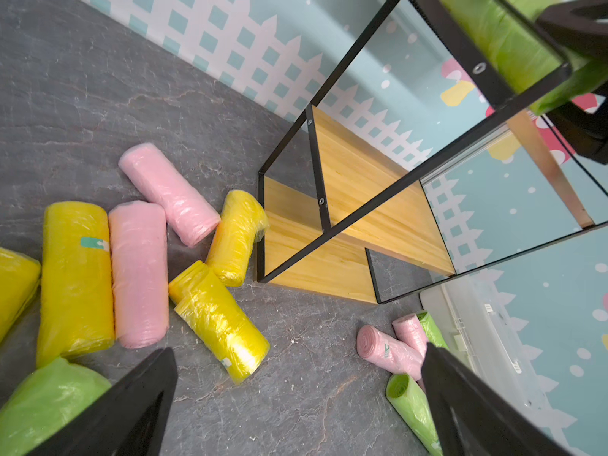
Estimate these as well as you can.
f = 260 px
If I drew a straight line from point <260, 99> to the loose green roll seen at <46, 403>, how long would it be?
A. 24 in
B. 47 in
A
So how far away from us is point <375, 369> in this picture?
A. 19 in
B. 12 in
A
What's the straight distance from point <469, 298> over to point <365, 143>?
A. 8 in
B. 11 in
C. 17 in
D. 5 in
C
how far behind the loose green roll seen at <46, 403>, depth-wise, is point <364, 190>?
A. 14 in
B. 56 in
C. 7 in
D. 28 in
C
